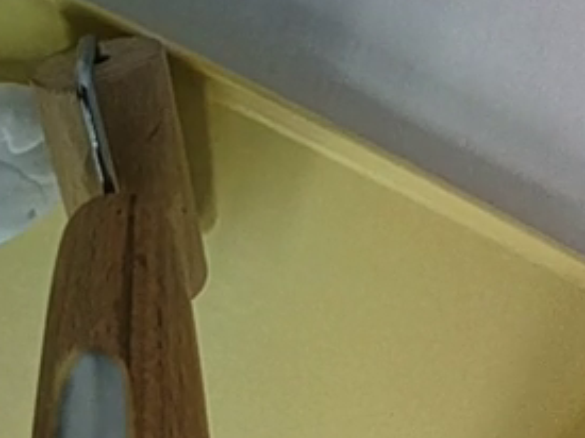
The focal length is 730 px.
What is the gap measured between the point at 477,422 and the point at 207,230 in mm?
110

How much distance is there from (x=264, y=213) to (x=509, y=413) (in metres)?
0.108

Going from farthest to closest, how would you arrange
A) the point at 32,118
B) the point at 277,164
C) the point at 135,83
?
the point at 277,164 → the point at 32,118 → the point at 135,83

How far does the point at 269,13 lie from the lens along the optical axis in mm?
177

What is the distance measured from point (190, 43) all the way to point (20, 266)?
78 mm

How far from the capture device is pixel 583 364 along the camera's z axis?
227mm

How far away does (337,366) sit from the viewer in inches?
8.45

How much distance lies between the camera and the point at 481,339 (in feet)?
0.713

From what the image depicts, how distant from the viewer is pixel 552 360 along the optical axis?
224 mm

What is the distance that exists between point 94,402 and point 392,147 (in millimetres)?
128

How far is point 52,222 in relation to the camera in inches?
7.43

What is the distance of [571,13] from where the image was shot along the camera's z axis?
0.186 metres

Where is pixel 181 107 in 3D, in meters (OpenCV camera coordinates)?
(-0.028, -0.028, 0.181)

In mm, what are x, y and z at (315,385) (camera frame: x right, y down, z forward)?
(8, 50, 217)

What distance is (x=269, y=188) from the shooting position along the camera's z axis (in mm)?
192

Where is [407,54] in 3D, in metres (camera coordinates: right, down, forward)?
(0.030, -0.041, 0.184)

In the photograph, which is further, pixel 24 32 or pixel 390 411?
pixel 390 411

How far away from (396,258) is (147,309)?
0.112m

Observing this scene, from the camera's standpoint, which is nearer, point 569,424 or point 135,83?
point 135,83

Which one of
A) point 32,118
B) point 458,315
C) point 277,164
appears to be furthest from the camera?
point 458,315

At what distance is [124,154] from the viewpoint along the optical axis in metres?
0.140

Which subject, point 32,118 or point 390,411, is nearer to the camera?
point 32,118

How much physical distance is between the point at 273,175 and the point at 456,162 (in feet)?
0.165
